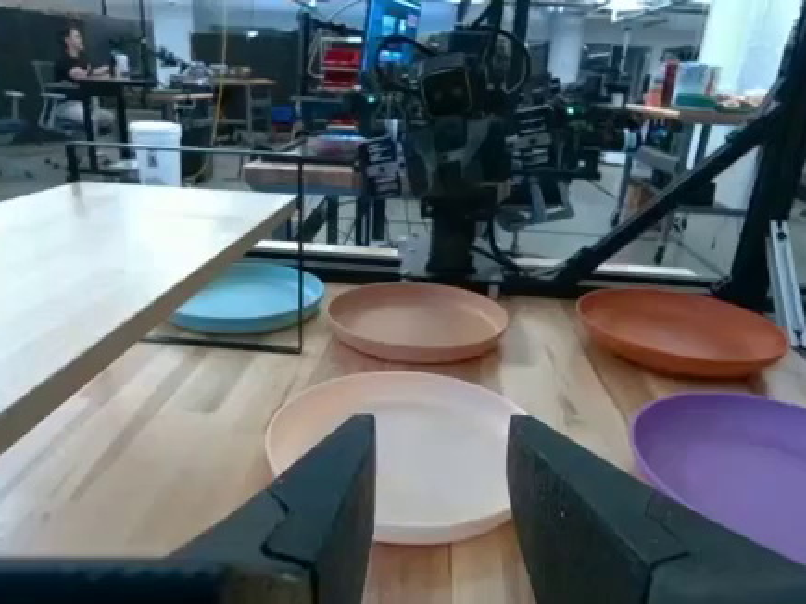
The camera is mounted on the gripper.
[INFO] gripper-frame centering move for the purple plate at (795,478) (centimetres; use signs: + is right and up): 26.1, -17.1
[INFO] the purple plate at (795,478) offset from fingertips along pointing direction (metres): 0.251
